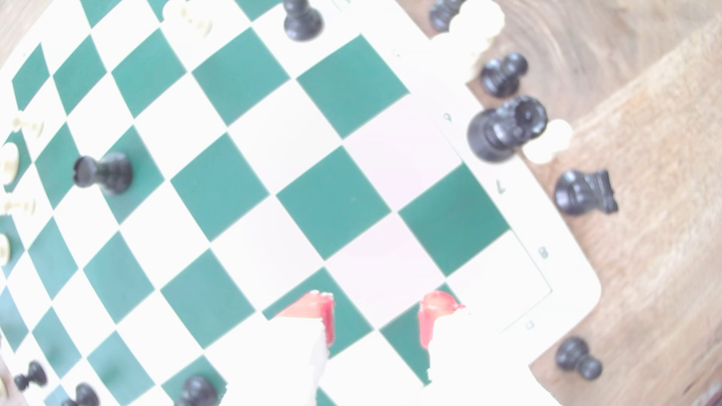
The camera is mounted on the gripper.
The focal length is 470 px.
depth from camera for the spot at pixel (254, 324)
(Unit: mm) Around 198 mm
How far back from the lens is the spot at pixel (235, 307)? (Unit: mm) Around 198 mm
What is the direct line distance between the spot at pixel (325, 227) and the spot at pixel (544, 72)? (Unit: mm) Around 127 mm
Can you tell how far the spot at pixel (705, 36) is from the camera? (Unit: mm) Around 207 mm
What's the camera's distance to the spot at pixel (565, 355)? (Unit: mm) Around 196 mm
